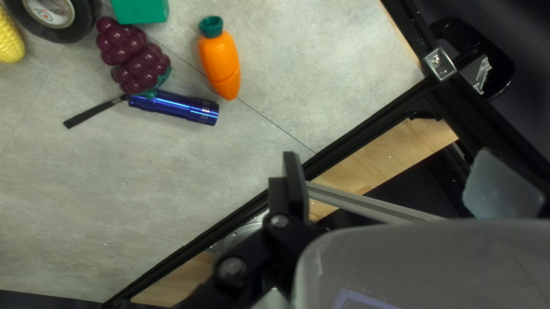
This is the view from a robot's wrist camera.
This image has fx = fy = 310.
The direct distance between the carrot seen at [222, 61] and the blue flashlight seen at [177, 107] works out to 0.074 m.
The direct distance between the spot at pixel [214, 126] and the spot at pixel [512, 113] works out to 0.384 m.
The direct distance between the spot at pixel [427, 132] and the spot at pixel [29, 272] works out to 0.699 m.
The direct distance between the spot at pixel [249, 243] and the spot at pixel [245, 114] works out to 0.266 m.
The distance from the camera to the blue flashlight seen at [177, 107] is 0.312 m.
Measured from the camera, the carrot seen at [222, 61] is 0.271 m away.
